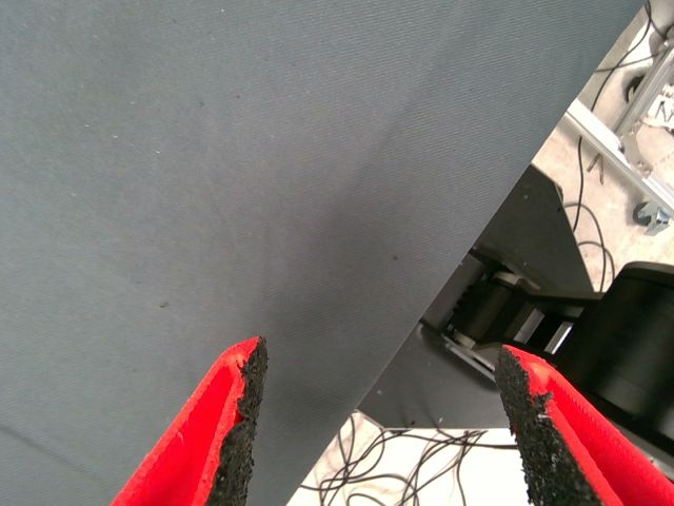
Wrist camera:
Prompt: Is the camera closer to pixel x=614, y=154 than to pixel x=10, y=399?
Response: No

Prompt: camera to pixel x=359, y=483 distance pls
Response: Around 1.064 m

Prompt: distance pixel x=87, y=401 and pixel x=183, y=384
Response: Around 0.035 m

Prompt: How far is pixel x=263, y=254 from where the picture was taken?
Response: Around 0.160 m

